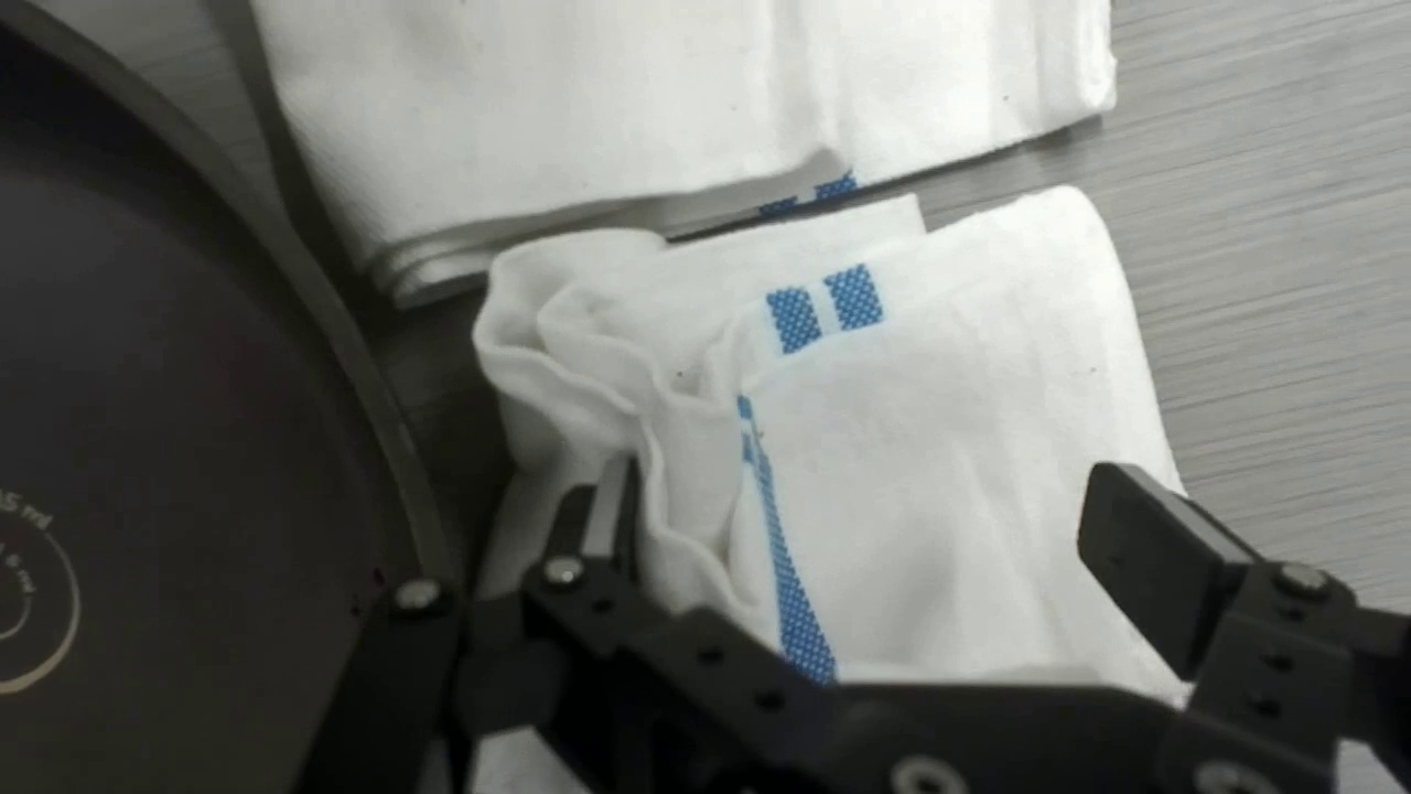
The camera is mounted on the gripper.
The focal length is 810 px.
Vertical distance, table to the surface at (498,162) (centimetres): 2.9
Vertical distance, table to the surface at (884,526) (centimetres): 3.1
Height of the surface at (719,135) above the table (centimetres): 2.4
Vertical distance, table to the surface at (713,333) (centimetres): 3.4
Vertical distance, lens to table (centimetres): 20.9
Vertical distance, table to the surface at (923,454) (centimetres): 2.6
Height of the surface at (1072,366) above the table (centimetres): 1.9
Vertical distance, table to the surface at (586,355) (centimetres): 5.0
